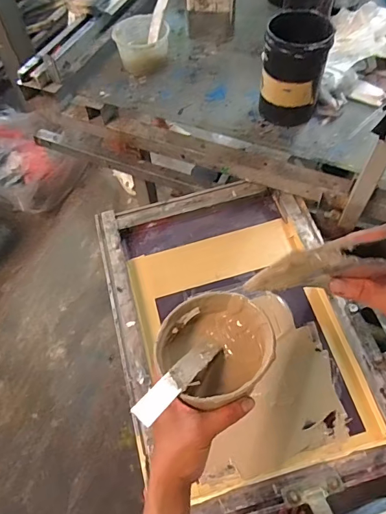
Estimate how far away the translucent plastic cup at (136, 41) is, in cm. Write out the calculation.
Endpoints: (140, 14), (140, 76)
Actual size: about 13.2 cm
Size in the image = 76 - 14 = 62 px
Focal length: about 400 px
Depth = focal length * actual size / size in the image = 400 * 13.2 / 62 = 85.2 cm
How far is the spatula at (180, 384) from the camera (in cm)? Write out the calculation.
Endpoints: (215, 345), (139, 421)
Actual size: about 10.4 cm
Size in the image = sqrt((215 - 139)^2 + (421 - 345)^2) = 107 px
Depth = focal length * actual size / size in the image = 400 * 10.4 / 107 = 38.9 cm
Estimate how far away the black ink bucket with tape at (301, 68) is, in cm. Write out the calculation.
Endpoints: (307, 9), (276, 125)
Actual size: about 21.3 cm
Size in the image = sqrt((307 - 276)^2 + (125 - 9)^2) = 120 px
Depth = focal length * actual size / size in the image = 400 * 21.3 / 120 = 71.0 cm
